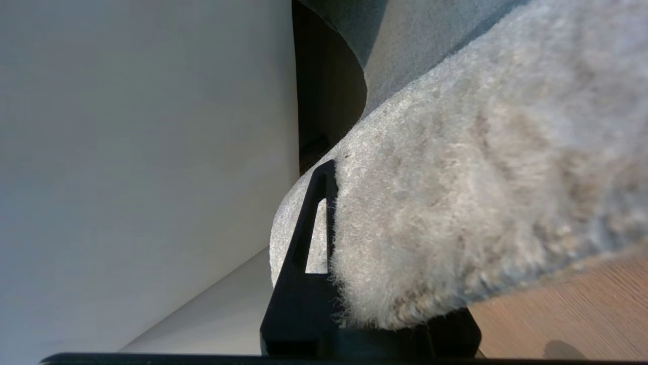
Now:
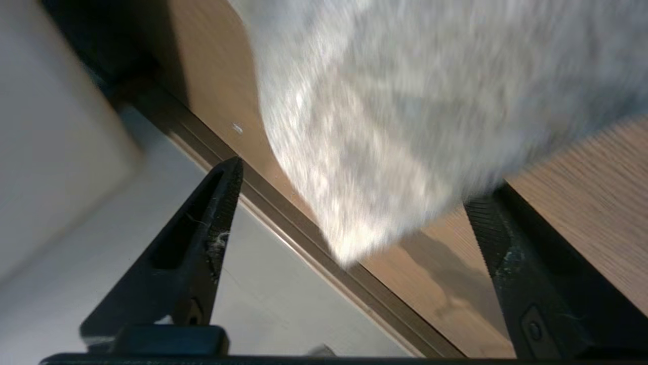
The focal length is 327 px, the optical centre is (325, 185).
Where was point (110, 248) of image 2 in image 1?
[267, 288]
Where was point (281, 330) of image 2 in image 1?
out of view
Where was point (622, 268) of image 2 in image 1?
out of view
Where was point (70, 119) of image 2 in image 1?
[282, 192]
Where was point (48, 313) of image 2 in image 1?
[217, 331]
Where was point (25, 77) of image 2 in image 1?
[276, 168]
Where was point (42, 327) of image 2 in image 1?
[212, 341]
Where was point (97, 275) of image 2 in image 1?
[254, 309]
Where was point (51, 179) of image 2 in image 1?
[251, 230]
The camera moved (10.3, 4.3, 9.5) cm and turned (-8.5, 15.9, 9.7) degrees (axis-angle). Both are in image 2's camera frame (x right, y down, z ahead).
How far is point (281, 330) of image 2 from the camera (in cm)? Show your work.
In image 1: out of view, so can't triangulate
Depth by eye ≈ 63.8 cm
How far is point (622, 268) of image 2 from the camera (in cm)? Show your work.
In image 1: out of view, so can't triangulate
Depth by eye ≈ 26.6 cm
